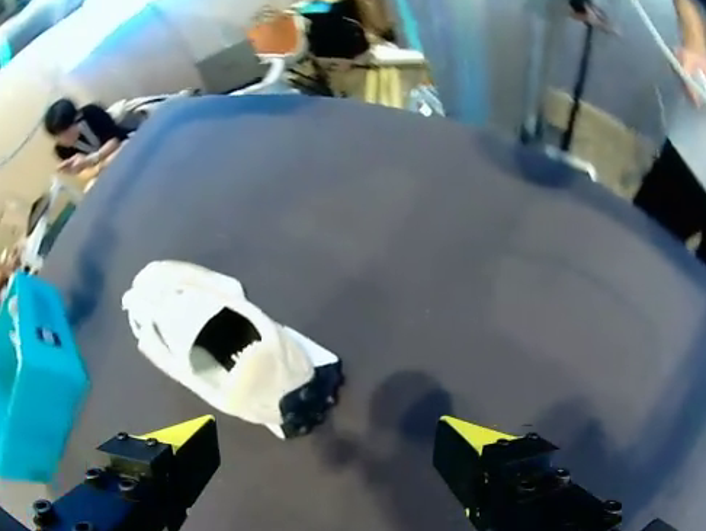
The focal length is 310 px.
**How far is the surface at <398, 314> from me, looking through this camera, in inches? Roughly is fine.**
11in

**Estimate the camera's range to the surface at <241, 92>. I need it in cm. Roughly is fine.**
131cm

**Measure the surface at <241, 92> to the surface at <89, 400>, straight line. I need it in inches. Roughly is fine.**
58in

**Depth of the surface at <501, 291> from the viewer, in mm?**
275mm

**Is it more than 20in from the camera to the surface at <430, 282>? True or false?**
False

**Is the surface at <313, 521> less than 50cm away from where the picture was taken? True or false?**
True

